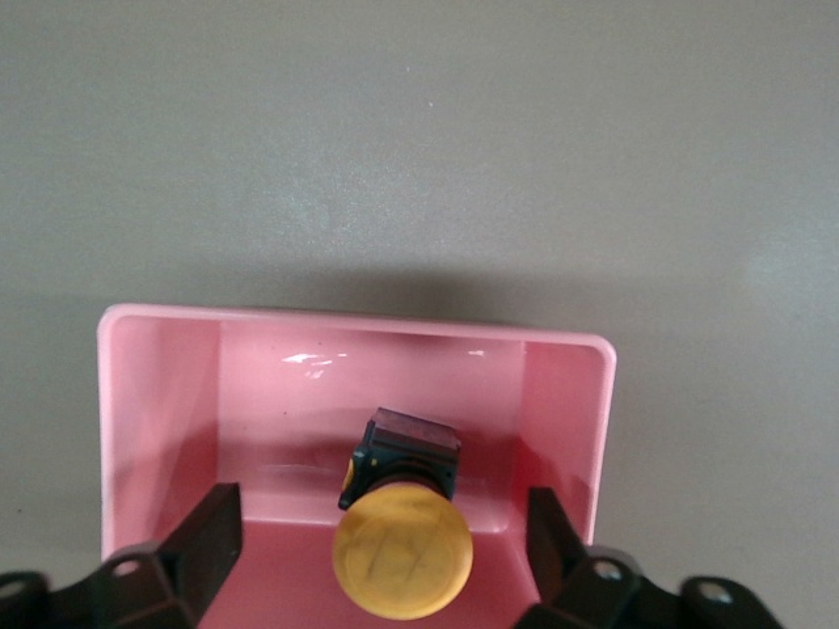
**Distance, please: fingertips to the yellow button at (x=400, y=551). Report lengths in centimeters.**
Approximately 2.9 centimeters.

